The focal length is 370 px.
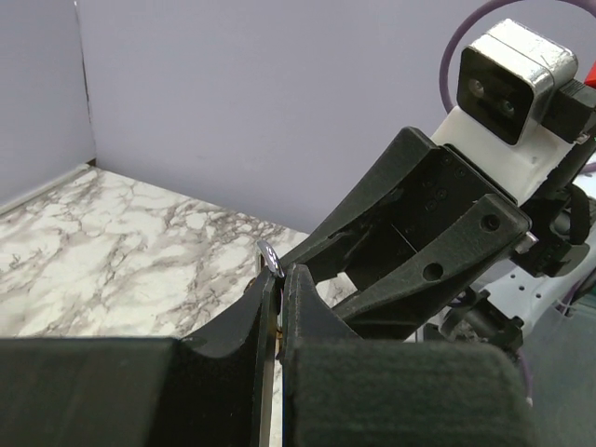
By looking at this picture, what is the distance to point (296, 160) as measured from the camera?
2.354 ft

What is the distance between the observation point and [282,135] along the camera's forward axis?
69.9 centimetres

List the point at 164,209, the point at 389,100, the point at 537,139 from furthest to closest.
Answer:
the point at 164,209 > the point at 389,100 > the point at 537,139

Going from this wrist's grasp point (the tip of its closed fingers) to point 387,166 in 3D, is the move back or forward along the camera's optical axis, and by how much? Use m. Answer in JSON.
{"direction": "forward", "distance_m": 0.041}

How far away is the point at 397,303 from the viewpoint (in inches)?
6.94

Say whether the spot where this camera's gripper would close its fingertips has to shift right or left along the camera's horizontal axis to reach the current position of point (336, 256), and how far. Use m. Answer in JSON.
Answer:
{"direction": "right", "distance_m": 0.026}

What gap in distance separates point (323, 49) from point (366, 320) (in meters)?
0.55

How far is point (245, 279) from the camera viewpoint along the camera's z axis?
0.60 meters

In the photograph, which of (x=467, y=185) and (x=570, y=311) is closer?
(x=467, y=185)

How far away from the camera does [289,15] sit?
0.59 metres

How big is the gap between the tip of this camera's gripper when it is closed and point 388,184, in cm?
7.6

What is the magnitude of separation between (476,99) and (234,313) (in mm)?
154

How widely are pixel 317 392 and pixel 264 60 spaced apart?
0.68 m

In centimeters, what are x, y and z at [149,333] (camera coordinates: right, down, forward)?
(-20.1, 13.9, 48.0)

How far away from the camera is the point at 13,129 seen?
61.7cm

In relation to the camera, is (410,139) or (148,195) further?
(148,195)

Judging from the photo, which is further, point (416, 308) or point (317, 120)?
point (317, 120)

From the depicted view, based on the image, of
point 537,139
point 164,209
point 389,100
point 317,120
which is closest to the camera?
point 537,139

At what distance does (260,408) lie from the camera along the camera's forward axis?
65 millimetres

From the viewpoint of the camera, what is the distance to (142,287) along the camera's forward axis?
1.778 ft

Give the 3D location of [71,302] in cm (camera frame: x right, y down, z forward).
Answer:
(-31.5, 10.1, 49.5)

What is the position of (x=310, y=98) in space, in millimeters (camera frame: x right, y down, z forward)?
(16, -232, 650)

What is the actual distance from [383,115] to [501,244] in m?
0.52

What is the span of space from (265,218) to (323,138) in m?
0.23

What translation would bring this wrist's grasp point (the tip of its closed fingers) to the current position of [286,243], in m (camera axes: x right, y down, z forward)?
(-0.022, 0.011, 0.557)

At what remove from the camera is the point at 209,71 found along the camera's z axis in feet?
2.19

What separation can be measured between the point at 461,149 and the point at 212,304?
17.43 inches
